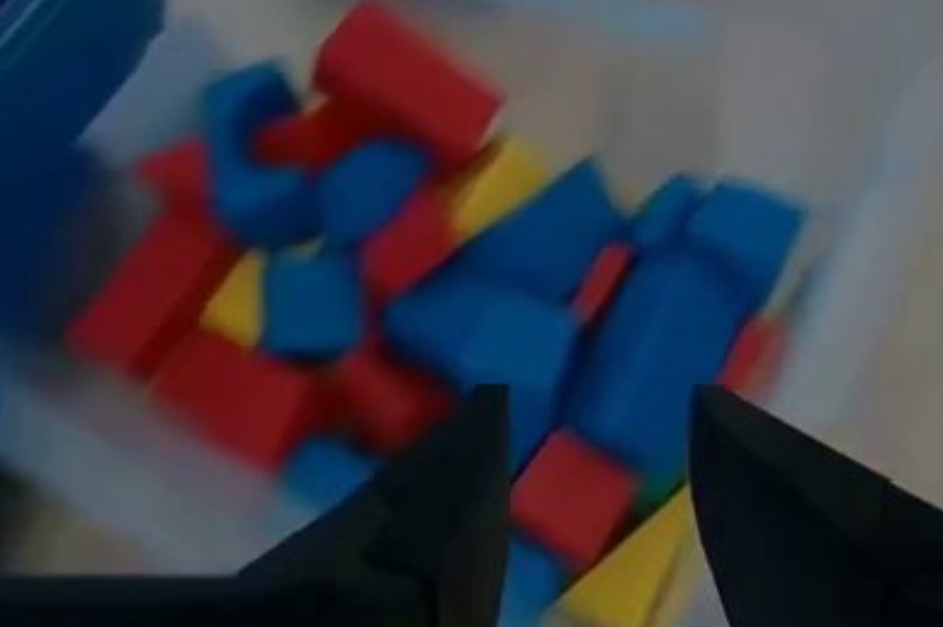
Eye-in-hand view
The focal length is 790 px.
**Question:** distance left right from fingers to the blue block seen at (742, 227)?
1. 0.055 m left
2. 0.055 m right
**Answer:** 2

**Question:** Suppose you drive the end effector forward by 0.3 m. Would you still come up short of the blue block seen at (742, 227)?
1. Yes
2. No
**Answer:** 2

